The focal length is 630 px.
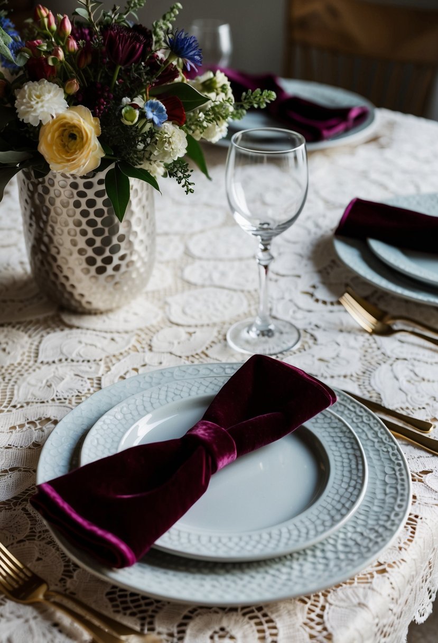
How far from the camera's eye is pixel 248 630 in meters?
0.44

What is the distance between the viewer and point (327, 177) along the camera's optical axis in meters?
1.22

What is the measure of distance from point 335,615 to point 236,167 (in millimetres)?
475

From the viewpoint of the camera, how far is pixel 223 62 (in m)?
1.86

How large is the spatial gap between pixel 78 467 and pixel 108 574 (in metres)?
0.12

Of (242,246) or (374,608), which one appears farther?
(242,246)

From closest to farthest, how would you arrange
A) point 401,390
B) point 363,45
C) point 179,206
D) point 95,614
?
1. point 95,614
2. point 401,390
3. point 179,206
4. point 363,45

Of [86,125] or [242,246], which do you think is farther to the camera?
[242,246]

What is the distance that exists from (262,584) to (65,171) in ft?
1.48

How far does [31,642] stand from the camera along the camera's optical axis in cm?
44

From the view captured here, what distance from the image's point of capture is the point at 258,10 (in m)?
3.08

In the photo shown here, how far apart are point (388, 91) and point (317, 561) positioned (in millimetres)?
1864

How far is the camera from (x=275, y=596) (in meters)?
0.43

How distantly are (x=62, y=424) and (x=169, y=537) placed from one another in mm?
181

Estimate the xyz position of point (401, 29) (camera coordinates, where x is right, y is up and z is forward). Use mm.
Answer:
(526, 838, 1813)

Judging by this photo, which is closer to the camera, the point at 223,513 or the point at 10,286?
the point at 223,513

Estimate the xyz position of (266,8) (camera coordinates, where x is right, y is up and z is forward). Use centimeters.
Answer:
(23, 152, 306)

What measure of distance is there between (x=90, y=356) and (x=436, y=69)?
1.54 metres

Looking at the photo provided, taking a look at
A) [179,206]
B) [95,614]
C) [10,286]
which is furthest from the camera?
[179,206]

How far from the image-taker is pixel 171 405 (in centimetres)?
62

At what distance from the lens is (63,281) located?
81cm

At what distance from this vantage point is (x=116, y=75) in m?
0.68

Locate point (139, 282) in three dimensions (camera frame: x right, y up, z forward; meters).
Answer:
(-0.11, 0.05, 0.84)
